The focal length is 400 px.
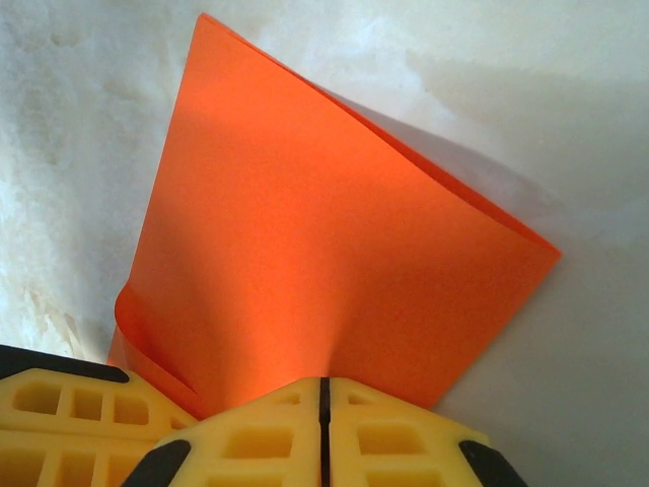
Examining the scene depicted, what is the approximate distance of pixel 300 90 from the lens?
8.5 centimetres

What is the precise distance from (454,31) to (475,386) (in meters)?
0.063

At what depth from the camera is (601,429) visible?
0.064 m

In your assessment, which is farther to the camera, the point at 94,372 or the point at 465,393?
the point at 94,372

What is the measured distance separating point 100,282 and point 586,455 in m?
0.156

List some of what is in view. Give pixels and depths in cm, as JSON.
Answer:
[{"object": "paper", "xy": [335, 255], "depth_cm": 8.7}]

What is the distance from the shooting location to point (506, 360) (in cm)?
7.1

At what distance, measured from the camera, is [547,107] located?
0.199ft

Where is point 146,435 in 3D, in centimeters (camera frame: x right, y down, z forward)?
(-4.8, 5.1, 10.7)

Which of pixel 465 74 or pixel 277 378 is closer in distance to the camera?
pixel 465 74

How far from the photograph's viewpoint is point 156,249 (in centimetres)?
12.6

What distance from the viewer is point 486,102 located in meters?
0.066

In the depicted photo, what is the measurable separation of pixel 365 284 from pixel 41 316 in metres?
0.182

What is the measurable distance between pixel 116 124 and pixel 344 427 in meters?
0.116

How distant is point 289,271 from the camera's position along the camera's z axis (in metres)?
0.095

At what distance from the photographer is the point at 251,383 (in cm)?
11.2

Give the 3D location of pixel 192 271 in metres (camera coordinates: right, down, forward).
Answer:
(-0.039, 0.007, 0.118)

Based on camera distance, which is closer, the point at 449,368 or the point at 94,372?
the point at 449,368
